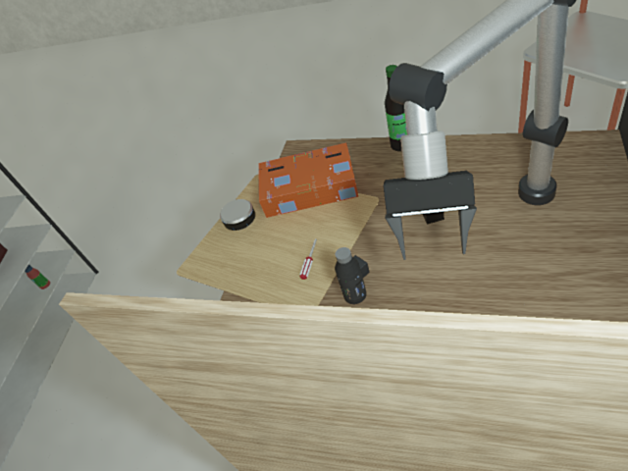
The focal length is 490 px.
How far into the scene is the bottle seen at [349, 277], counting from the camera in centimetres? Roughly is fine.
96

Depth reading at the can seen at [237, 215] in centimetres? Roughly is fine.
124

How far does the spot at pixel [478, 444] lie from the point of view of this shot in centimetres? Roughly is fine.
79

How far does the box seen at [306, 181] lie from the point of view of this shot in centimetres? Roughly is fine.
123

